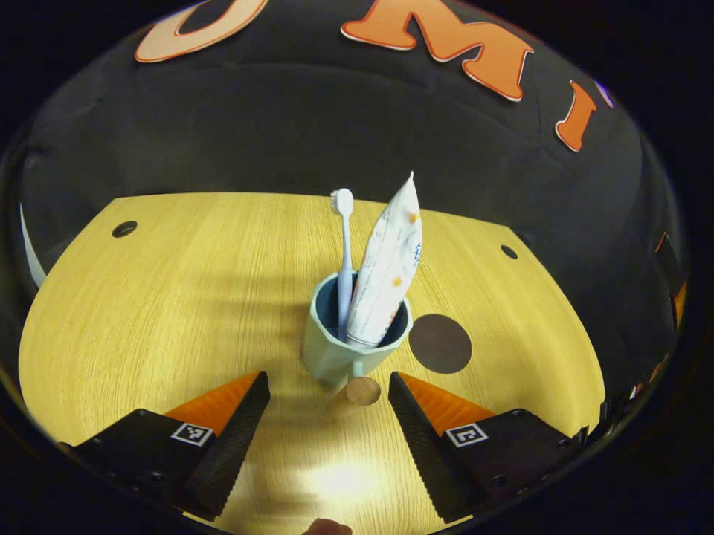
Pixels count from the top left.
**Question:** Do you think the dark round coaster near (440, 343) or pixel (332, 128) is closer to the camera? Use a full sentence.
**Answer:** Between the dark round coaster near (440, 343) and pixel (332, 128), the lens is nearest to the dark round coaster near (440, 343).

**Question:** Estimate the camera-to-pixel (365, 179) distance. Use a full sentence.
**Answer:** From the lens, pixel (365, 179) is about 19.4 in away.

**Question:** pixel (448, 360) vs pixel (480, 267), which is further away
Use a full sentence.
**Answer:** Between pixel (448, 360) and pixel (480, 267), the object deeper in the scene is pixel (480, 267).

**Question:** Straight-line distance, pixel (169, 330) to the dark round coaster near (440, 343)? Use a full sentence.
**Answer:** The vector from pixel (169, 330) to the dark round coaster near (440, 343) has a length of 12.2 in.

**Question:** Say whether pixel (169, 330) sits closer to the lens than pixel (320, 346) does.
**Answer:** No.

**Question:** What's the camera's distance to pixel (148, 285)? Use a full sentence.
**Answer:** Along the camera's viewing axis, pixel (148, 285) is 8.7 in out.

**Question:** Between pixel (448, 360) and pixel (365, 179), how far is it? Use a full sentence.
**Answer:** The Euclidean distance from pixel (365, 179) to pixel (448, 360) measures 17.0 in.

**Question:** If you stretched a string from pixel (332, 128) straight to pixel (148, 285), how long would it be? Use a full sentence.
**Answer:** Pixel (332, 128) and pixel (148, 285) are 17.0 in apart.

